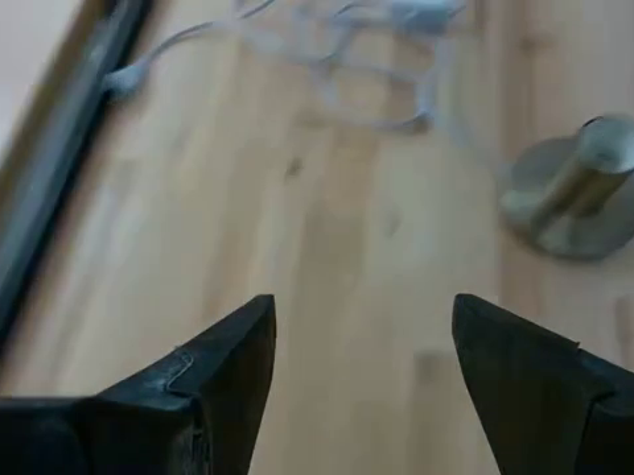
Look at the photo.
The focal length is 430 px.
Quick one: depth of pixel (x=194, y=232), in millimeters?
Its depth is about 369 millimeters.
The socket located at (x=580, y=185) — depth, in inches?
That's 11 inches.
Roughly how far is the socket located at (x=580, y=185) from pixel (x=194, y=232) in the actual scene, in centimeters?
It's about 30 centimeters.
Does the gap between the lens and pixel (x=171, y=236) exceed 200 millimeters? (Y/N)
Y.
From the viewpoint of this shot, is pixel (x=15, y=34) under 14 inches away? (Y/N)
N.
